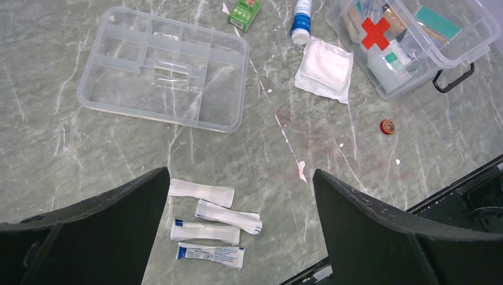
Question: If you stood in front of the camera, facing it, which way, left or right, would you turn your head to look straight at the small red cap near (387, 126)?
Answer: Left

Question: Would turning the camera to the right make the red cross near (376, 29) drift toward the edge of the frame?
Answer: No

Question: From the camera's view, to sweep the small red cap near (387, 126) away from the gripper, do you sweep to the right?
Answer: Yes

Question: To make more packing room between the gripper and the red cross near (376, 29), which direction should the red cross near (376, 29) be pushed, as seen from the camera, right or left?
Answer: Right

